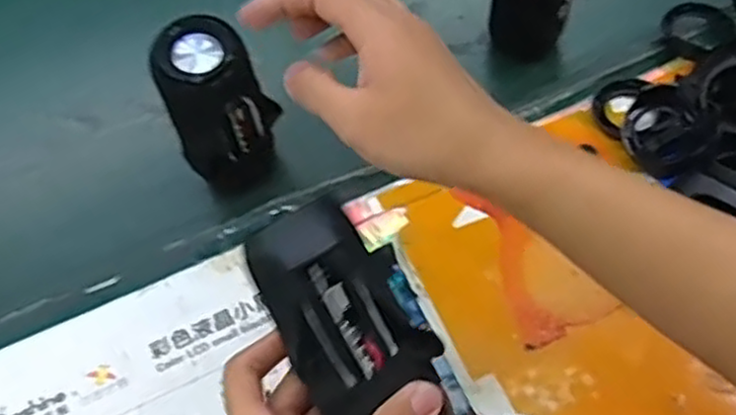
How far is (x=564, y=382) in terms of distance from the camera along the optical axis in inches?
18.34

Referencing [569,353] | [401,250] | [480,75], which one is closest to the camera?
[569,353]

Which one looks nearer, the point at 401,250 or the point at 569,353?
the point at 569,353

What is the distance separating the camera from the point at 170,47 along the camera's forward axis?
48.9 centimetres

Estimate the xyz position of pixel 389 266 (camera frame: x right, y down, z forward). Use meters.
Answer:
(0.017, 0.043, 0.527)

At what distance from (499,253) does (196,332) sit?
0.225 meters

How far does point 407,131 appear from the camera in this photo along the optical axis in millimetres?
366

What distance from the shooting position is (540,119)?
1.943 feet

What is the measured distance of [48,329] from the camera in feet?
1.747

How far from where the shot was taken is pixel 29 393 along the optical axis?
0.508 meters

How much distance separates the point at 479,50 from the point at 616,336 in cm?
30.3

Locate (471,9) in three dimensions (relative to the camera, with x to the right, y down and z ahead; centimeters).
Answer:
(10.0, -19.0, 68.2)

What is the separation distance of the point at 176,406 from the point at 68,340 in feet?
0.326

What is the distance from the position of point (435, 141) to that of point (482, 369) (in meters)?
0.186

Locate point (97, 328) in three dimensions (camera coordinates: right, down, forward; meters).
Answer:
(-0.195, 0.087, 0.529)

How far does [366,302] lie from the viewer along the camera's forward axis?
14.93 inches

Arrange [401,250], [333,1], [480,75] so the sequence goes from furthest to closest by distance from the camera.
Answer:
1. [480,75]
2. [401,250]
3. [333,1]

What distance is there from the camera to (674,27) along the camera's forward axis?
62.4 cm

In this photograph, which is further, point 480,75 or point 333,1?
point 480,75

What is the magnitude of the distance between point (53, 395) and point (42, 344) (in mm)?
41

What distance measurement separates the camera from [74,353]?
0.521m

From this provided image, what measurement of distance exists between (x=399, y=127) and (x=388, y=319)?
10.1cm

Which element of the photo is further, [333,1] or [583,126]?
[583,126]
